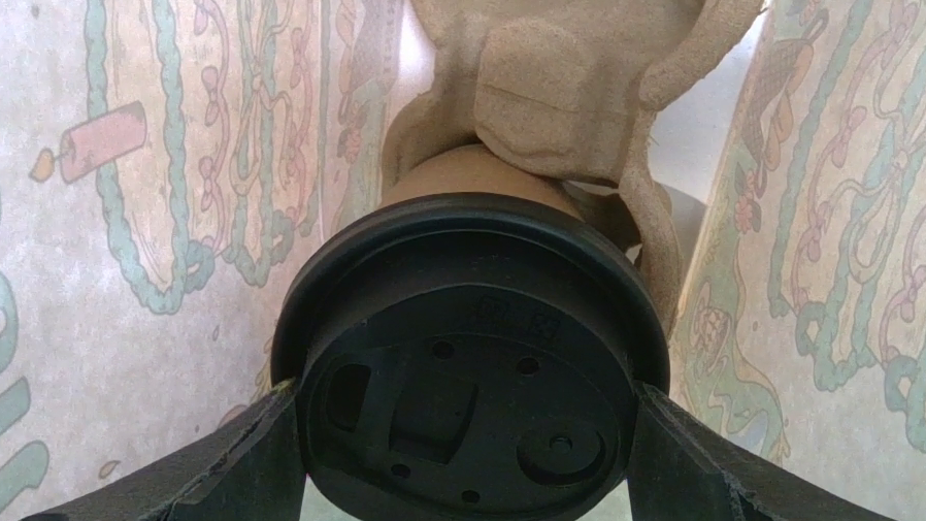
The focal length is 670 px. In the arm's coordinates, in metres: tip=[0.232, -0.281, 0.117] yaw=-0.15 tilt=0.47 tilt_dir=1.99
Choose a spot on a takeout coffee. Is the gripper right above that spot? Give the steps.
Takeout coffee: pixel (472, 335)
Going straight down, the gripper lands at: (471, 403)
Error right in the image ≈ 0.002 m
Error up in the image ≈ 0.024 m
Image right, in the arm's axes = (cos(yaw), sin(yaw)) = (cos(-0.15), sin(-0.15)) = (0.989, -0.149)
Image up, in the arm's axes = (-sin(yaw), cos(yaw)) = (0.149, 0.989)
Move = error right × image right + error up × image up = 0.002 × (0.989, -0.149) + 0.024 × (0.149, 0.989) = (0.006, 0.023) m
Goal = tip + move = (0.232, -0.281) + (0.006, 0.023) = (0.238, -0.258) m
Distance to move = √(0.006² + 0.023²) = 0.024 m
Lined up (within 0.02 m)? 0.024 ≥ 0.02, so no
